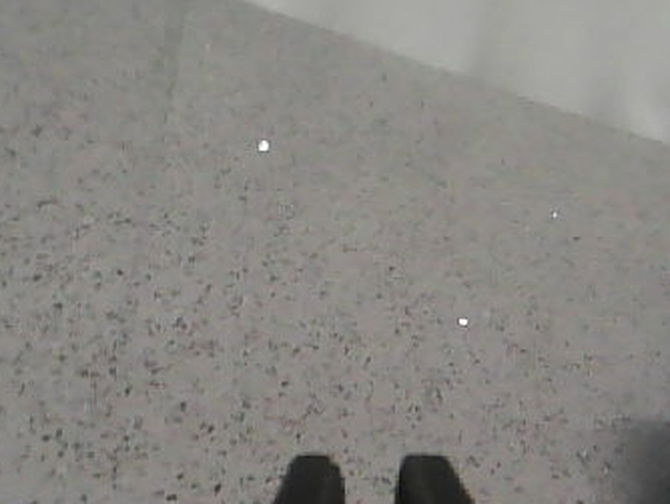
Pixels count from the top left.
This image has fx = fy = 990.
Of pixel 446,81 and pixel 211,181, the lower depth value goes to pixel 211,181.
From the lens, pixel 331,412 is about 29.8 centimetres away.
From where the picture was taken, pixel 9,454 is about 25.0 centimetres away.
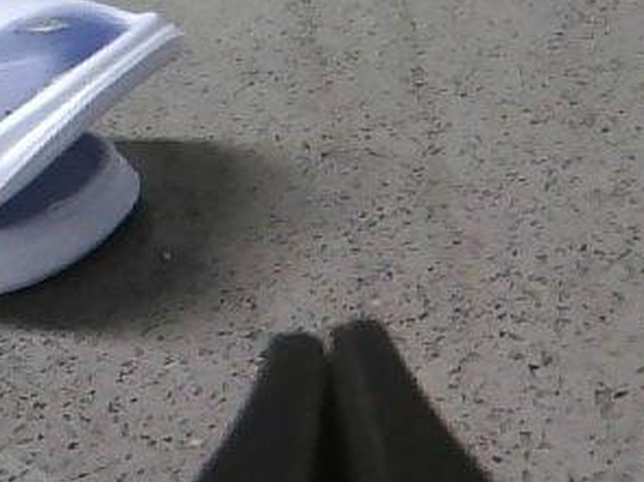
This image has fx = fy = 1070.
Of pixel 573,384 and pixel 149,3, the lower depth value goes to pixel 573,384.
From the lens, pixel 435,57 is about 42.1 centimetres away.
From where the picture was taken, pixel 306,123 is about 40.4 centimetres away.
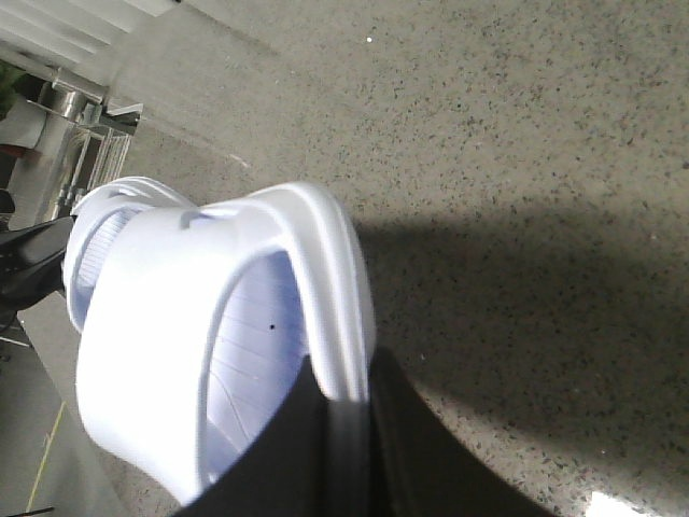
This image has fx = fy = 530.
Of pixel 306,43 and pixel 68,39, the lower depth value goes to pixel 306,43.
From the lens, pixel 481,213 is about 29.8 centimetres away.
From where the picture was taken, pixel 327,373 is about 9.9 centimetres away.
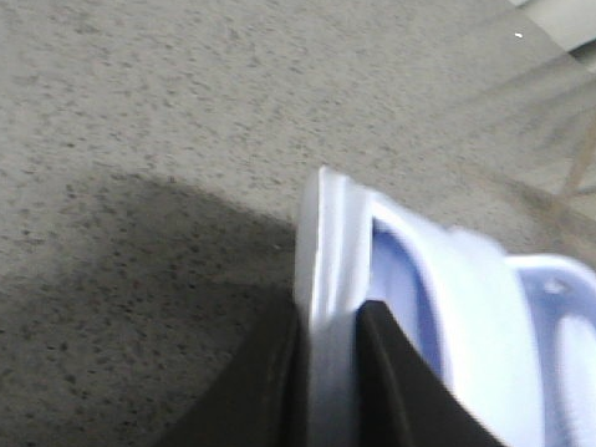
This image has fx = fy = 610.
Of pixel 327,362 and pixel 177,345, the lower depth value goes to pixel 327,362.
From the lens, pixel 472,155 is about 46.1 centimetres away.
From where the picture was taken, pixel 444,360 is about 14.6 centimetres away.
